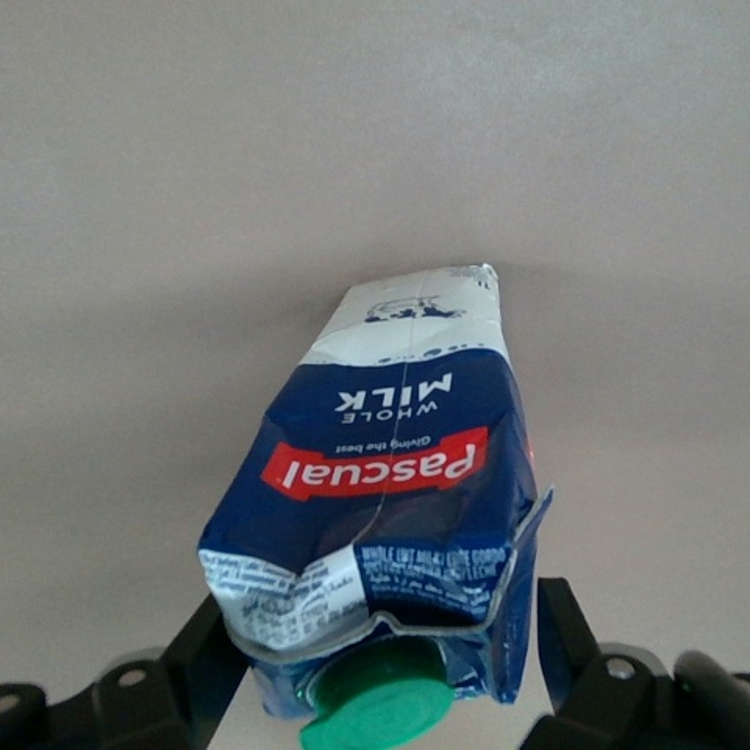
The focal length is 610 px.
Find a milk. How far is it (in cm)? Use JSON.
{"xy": [380, 499], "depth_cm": 14.1}
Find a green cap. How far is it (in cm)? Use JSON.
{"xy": [372, 711], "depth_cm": 12.9}
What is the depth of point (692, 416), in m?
0.33
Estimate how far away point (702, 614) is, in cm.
36.9
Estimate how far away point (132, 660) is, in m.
0.11
